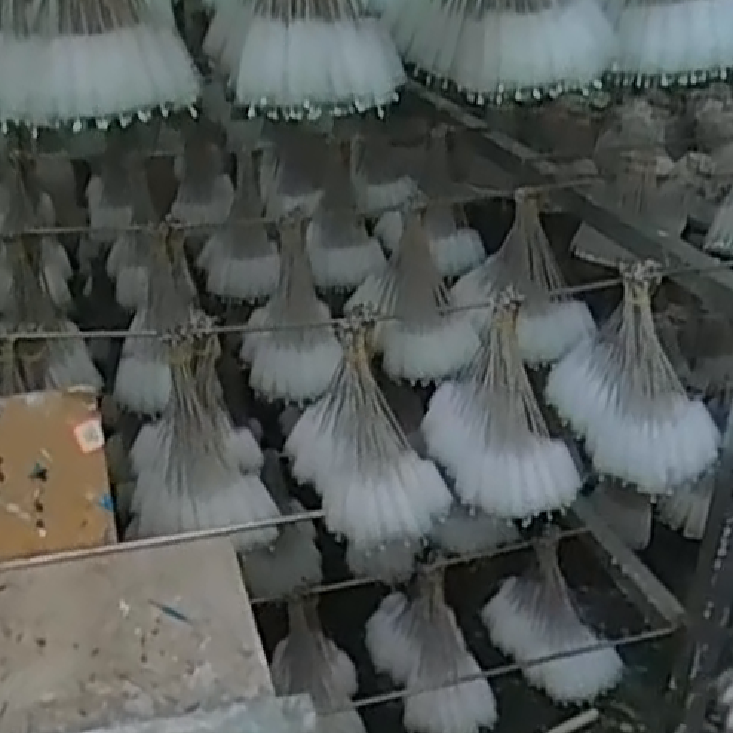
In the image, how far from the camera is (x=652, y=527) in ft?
4.321

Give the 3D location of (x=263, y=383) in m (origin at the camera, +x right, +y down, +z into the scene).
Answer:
(-0.113, 0.018, 1.094)

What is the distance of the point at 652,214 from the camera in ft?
4.164

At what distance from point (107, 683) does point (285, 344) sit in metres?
0.558

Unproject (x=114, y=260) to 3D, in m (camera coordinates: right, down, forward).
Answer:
(-0.313, -0.132, 1.224)

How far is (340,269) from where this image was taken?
50.98 inches

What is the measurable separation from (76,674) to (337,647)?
69.0 centimetres

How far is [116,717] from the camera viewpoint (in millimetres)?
539

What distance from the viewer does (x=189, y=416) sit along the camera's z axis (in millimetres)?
843

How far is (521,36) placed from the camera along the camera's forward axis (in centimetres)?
71.3

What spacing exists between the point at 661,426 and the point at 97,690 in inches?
22.52

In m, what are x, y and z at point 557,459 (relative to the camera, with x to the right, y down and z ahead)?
(0.177, 0.086, 0.951)

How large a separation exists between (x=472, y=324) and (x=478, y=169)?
32.9 cm

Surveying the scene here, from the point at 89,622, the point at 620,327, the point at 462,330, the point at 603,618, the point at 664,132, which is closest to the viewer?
the point at 89,622

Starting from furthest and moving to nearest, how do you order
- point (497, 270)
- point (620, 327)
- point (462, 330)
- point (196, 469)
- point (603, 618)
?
point (603, 618), point (497, 270), point (462, 330), point (620, 327), point (196, 469)

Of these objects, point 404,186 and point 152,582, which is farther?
point 404,186

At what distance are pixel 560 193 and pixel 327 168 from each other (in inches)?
13.27

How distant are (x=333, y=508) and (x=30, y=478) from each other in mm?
335

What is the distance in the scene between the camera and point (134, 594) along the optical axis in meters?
0.622

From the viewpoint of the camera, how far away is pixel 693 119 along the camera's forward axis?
4.621 ft

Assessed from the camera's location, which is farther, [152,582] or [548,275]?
[548,275]

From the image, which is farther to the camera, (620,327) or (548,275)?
(548,275)

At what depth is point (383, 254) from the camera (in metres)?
1.331
